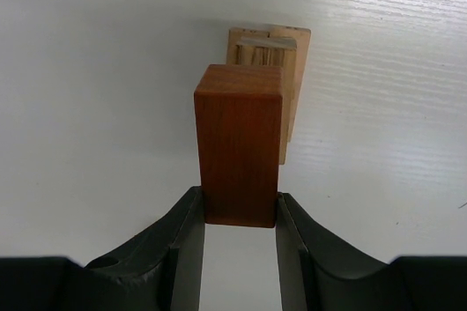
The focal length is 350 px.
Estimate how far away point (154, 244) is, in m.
0.084
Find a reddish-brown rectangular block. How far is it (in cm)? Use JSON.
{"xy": [237, 99], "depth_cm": 11.5}
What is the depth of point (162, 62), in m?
0.241
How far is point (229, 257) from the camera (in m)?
0.313
